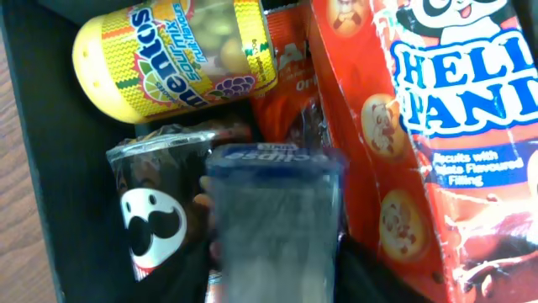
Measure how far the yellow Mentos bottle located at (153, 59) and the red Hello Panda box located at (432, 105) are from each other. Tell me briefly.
About 9.9 cm.
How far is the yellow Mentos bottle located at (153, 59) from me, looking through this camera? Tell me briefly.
Around 10.7 cm.
